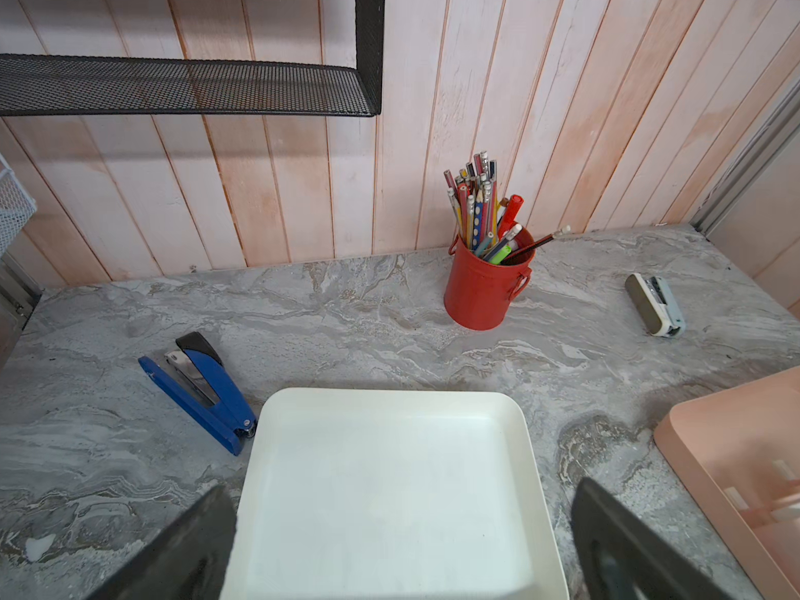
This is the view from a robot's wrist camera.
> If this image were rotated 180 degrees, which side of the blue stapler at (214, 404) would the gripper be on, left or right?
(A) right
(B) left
(B)
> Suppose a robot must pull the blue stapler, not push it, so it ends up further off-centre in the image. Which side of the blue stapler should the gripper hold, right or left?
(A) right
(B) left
(B)
